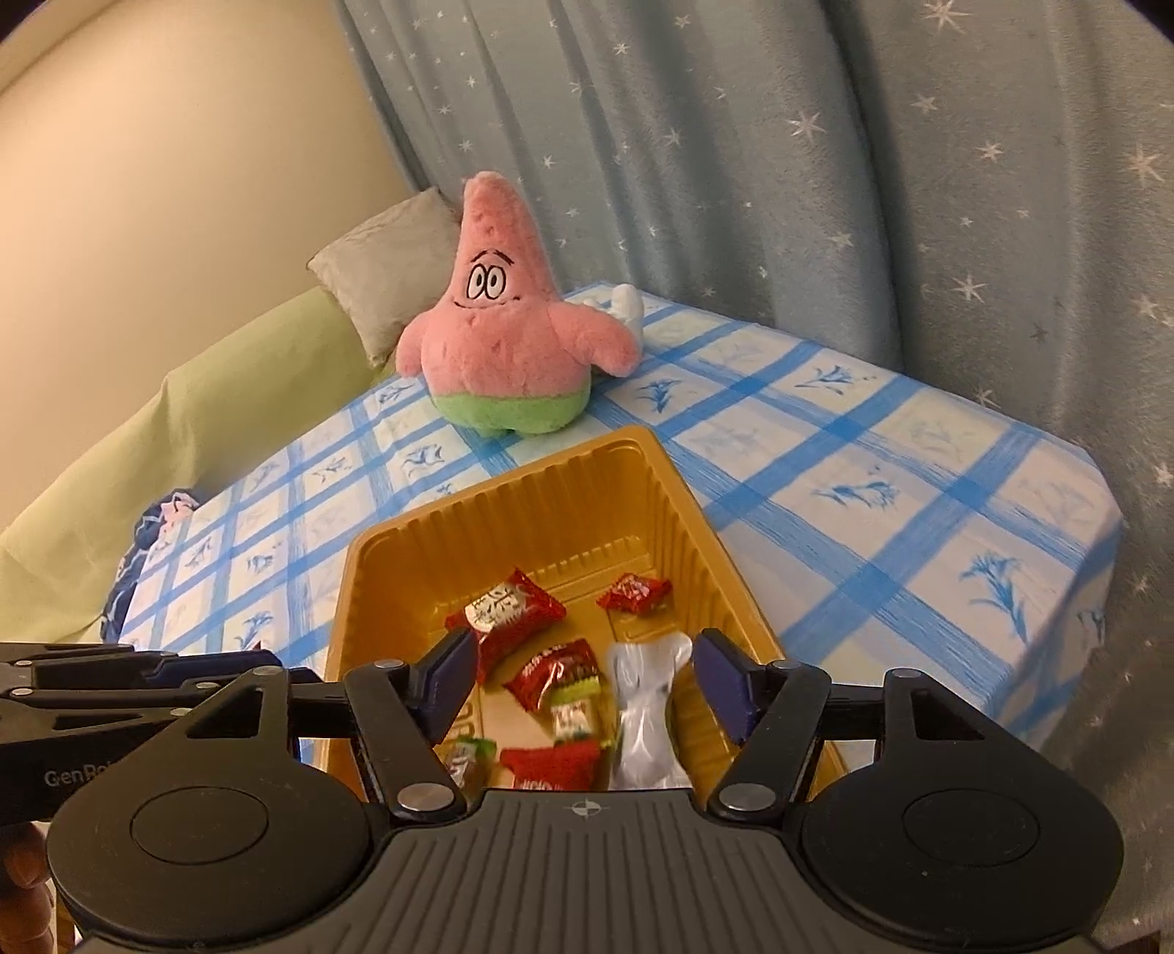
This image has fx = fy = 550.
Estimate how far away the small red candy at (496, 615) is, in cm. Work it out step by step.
Real size: about 3.6 cm
Endpoints: (481, 597), (520, 644)
Size in pixels = sqrt((520 - 481)^2 + (644 - 597)^2) = 61 px
Depth = focal length * real size / size in pixels = 550 * 3.6 / 61 = 32.5 cm
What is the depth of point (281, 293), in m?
1.413
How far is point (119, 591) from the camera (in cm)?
97.5
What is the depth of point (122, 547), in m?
1.274
